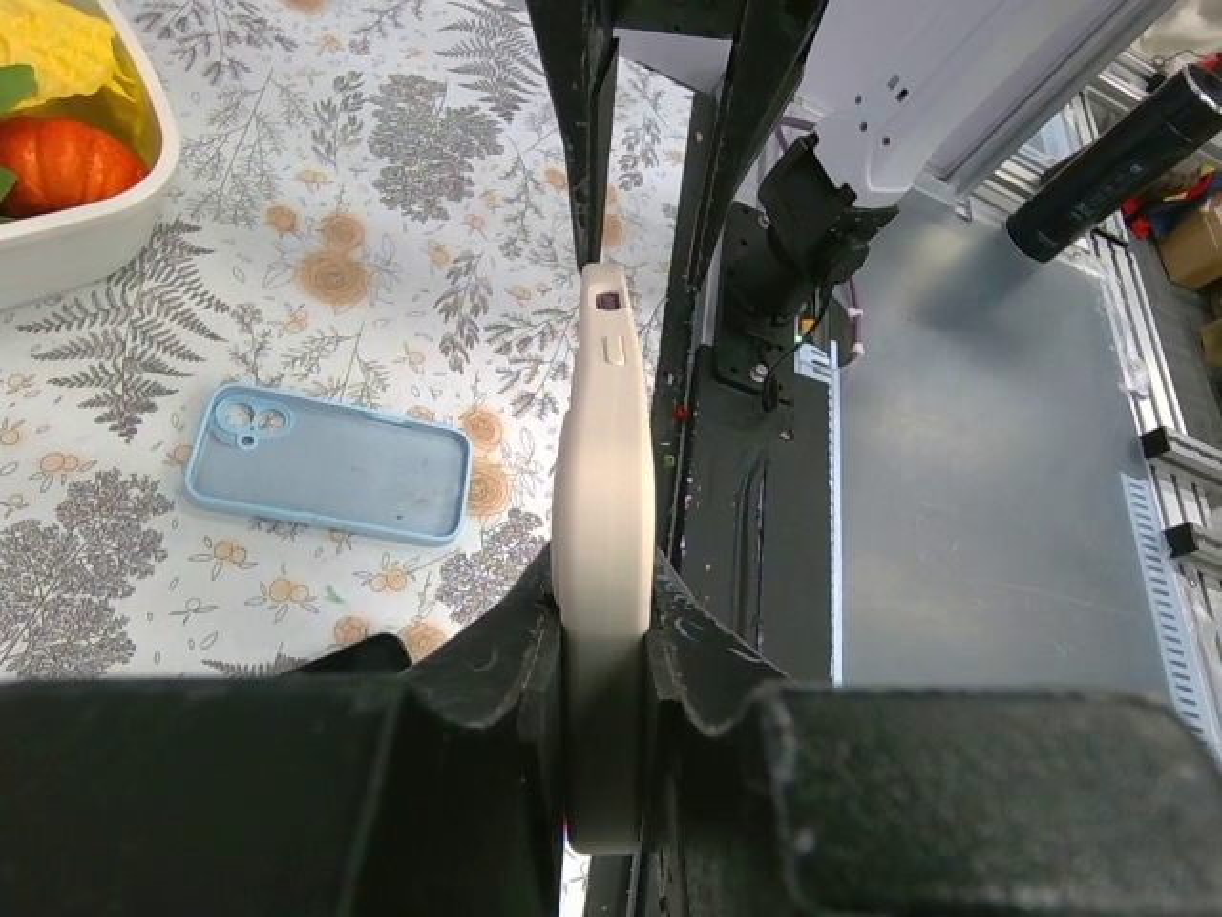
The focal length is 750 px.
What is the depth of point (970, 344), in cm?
72.4
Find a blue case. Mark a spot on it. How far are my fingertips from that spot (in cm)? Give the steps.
Where the fingertips would meet: pixel (604, 562), depth ≈ 14.9 cm
Blue case: pixel (277, 453), depth ≈ 42.6 cm
Ahead = object depth - fingertip depth = 42.6 - 14.9 = 27.7 cm
Right of the fingertips ≈ -19.1 cm
Down from the fingertips ≈ -2.6 cm
Distance = √(ahead² + right² + down²) = √(27.7² + (-19.1)² + (-2.6)²) = 33.7 cm
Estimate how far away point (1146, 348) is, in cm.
85.2
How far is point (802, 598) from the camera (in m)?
0.519
